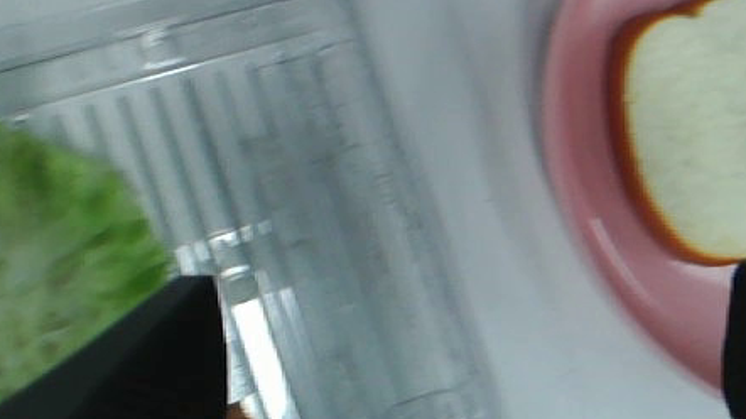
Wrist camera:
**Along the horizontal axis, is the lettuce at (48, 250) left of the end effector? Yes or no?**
Yes.

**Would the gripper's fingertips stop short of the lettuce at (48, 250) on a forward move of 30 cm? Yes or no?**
No.

